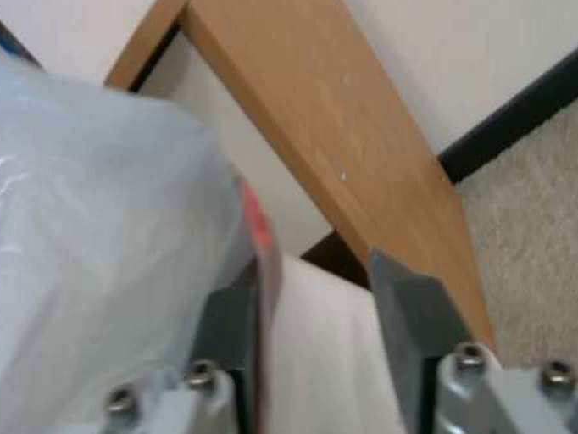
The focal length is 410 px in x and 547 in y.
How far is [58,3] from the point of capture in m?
0.63

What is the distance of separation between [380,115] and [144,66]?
29.8 cm

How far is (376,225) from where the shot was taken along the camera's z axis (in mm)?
341

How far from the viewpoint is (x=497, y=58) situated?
60.6 cm

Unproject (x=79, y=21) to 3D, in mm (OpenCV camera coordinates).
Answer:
(-319, -223, 637)

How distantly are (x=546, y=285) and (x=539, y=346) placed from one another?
0.07m

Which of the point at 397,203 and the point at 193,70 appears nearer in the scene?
the point at 193,70

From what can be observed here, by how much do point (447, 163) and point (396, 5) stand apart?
0.682ft

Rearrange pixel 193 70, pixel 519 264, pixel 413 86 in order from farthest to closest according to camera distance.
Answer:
pixel 413 86 > pixel 519 264 > pixel 193 70

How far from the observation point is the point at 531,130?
0.64 m

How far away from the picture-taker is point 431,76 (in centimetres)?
62.4

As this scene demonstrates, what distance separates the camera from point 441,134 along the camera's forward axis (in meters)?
0.67

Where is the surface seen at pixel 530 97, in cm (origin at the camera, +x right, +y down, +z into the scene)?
(35.8, -13.2, 62.1)

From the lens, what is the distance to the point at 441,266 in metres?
0.44

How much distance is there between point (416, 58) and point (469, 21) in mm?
77

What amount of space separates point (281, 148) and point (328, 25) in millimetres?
212

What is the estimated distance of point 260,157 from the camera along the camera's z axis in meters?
0.29

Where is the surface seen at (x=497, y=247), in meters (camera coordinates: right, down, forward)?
(0.288, 0.032, 0.574)

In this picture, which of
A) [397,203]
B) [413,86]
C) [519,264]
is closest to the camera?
[397,203]

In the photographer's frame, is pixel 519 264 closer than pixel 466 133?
Yes

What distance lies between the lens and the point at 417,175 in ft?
1.66

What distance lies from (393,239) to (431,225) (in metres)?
0.13

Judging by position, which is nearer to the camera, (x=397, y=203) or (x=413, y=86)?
(x=397, y=203)
